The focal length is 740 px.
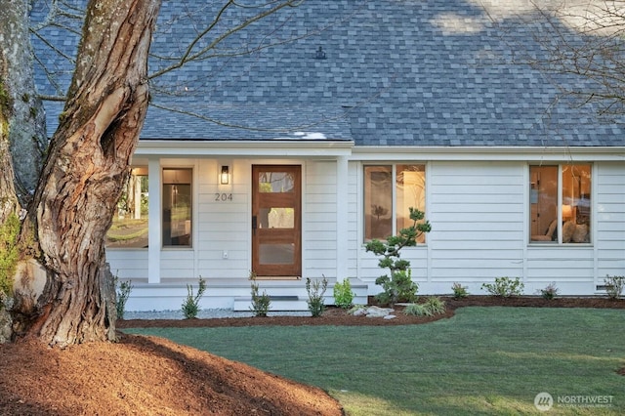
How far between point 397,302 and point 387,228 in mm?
2072

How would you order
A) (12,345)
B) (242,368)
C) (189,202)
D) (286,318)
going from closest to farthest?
(12,345), (242,368), (286,318), (189,202)

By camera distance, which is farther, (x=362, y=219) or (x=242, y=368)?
(x=362, y=219)

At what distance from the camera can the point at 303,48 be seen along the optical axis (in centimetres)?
1582

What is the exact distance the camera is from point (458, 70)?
15.7 m

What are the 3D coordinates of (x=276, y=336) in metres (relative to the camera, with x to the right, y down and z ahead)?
(-0.48, 1.73, 9.88)

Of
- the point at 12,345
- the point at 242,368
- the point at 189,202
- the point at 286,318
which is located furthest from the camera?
the point at 189,202

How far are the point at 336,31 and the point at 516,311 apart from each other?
24.2 ft

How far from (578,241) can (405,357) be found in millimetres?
7925

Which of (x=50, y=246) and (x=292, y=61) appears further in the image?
(x=292, y=61)

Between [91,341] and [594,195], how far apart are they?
12.2m

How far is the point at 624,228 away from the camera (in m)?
14.7

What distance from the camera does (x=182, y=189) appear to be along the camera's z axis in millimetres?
14445

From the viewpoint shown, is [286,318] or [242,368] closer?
[242,368]

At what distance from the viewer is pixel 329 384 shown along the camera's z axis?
6.88m

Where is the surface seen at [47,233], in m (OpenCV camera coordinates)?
(-1.63, 0.16, 4.52)

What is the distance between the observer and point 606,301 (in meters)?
13.7

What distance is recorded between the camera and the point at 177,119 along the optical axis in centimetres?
1388

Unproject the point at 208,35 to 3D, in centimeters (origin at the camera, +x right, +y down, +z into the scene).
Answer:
(-221, -366, 1561)

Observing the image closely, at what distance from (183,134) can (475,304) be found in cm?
603

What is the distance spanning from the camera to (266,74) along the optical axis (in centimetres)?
1530

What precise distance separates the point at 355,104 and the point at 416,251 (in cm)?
313

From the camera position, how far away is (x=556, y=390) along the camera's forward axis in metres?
6.65
